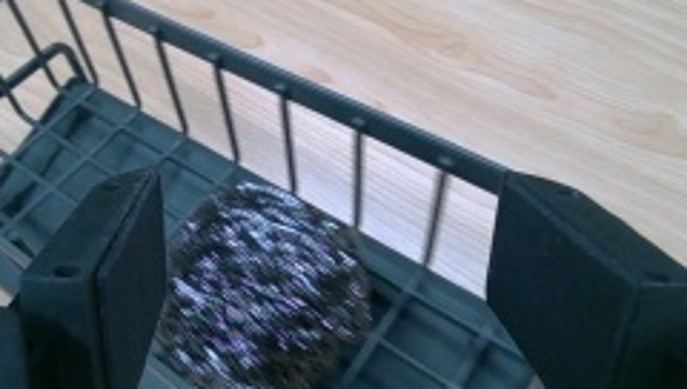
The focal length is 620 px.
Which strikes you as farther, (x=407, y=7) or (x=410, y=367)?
(x=407, y=7)

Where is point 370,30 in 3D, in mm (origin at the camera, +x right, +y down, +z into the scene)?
(14, -92, 353)

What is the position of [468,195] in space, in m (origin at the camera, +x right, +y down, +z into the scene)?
(0.055, 0.001, 0.288)

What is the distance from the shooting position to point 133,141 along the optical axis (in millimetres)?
255

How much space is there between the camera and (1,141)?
315 millimetres

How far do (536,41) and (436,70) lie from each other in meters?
0.058

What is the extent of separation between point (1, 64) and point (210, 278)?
27.9 cm

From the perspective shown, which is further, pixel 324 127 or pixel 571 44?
pixel 571 44

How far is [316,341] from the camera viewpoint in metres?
0.153

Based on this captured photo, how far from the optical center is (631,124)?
30.7 cm

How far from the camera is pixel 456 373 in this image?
19.6 cm

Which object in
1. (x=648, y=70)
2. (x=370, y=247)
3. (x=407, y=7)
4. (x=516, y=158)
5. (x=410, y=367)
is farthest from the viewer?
(x=407, y=7)

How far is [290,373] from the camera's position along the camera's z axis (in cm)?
15.2

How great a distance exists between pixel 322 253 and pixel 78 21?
290mm

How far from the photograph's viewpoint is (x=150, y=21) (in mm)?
206

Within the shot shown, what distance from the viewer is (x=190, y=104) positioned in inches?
12.68

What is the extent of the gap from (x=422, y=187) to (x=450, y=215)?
0.018 metres

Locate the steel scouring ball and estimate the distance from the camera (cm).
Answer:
[270, 287], 15.1 cm
